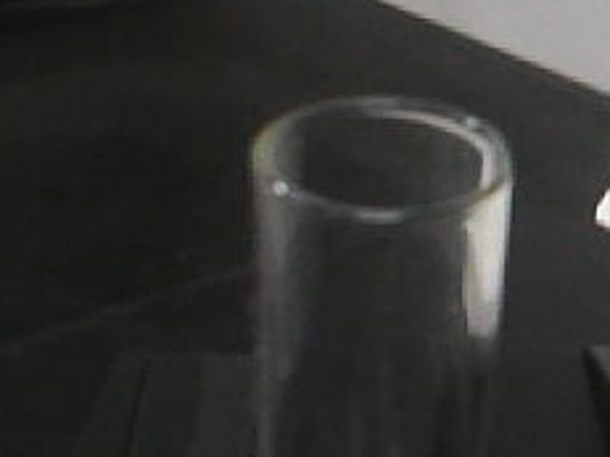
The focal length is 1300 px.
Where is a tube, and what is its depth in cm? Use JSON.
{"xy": [381, 215], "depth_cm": 9.8}
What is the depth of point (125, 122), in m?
0.82
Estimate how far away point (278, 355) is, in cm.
9.9
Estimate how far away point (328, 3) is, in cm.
108.0
